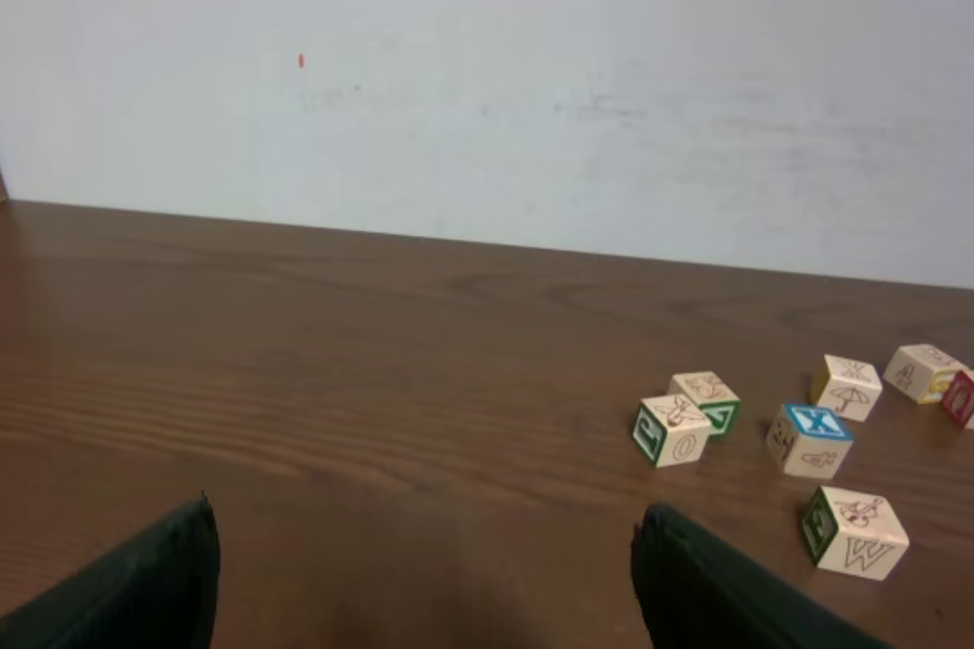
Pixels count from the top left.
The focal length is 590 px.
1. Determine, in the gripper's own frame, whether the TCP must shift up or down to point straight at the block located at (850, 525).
The gripper should go down.
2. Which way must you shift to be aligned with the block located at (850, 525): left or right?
For the block located at (850, 525), it's right.
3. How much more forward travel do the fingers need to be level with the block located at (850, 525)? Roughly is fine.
Roughly 0.13 m.
